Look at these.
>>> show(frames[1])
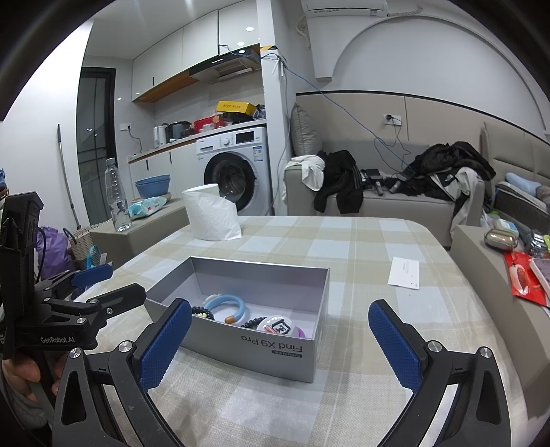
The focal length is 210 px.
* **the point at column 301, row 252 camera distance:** 388 mm
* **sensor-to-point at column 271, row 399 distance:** 140 mm
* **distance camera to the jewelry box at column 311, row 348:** 130 mm
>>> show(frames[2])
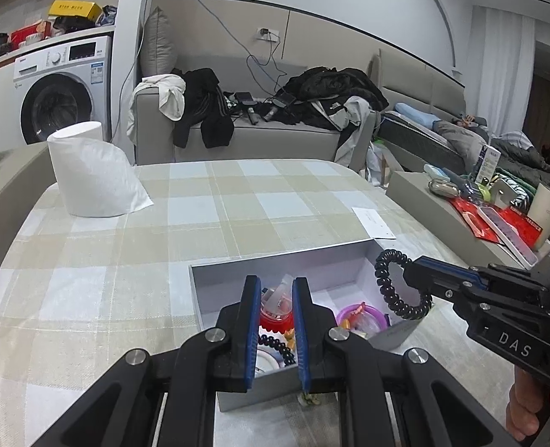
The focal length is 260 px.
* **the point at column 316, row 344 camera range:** 77 mm
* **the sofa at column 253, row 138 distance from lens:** 1194 mm
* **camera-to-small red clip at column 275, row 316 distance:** 120 mm
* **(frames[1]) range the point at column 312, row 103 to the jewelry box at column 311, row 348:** 1982 mm
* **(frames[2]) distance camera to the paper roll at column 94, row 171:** 287 mm
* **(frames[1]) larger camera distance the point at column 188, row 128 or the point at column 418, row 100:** the point at column 188, row 128
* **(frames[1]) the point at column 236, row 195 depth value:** 1562 mm
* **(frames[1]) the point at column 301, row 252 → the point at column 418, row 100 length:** 1952 mm
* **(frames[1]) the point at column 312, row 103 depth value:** 1612 mm
